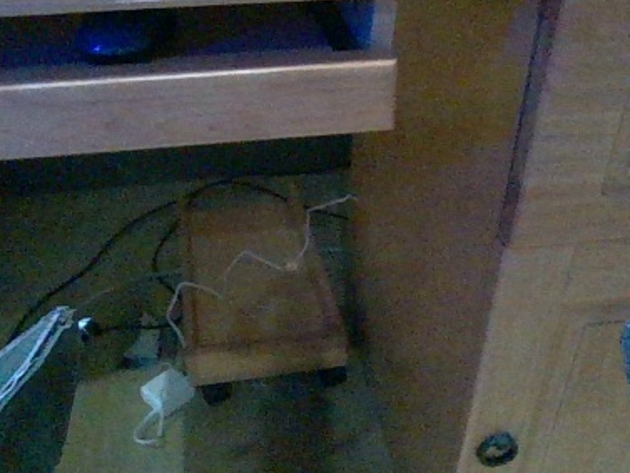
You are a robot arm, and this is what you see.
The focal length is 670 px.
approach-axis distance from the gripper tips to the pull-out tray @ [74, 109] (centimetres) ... 26.5
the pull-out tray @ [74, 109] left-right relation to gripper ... left
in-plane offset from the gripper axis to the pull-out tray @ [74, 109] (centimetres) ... left: 13.0, then down: 7.9
